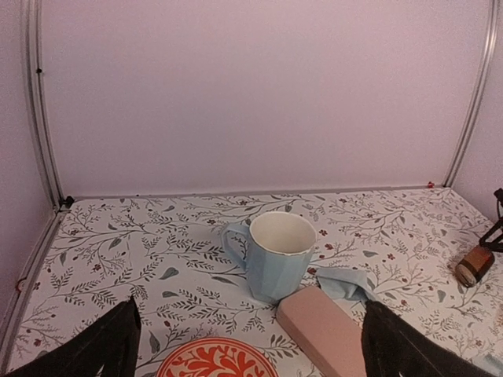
Question: How far are you from the red-patterned bowl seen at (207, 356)? Measure from the fingertips.
A) 7.6 inches
B) 3.8 inches
Answer: A

Question: Measure the sideways offset of the pale blue cloth seen at (341, 283) from the jaws.
A) right: 5.3 inches
B) left: 5.3 inches
Answer: A

Question: Along the gripper's forward direction, how far do the fingertips have left to the pale blue cloth seen at (341, 283)?
A) 8.0 inches
B) 16.6 inches
Answer: A

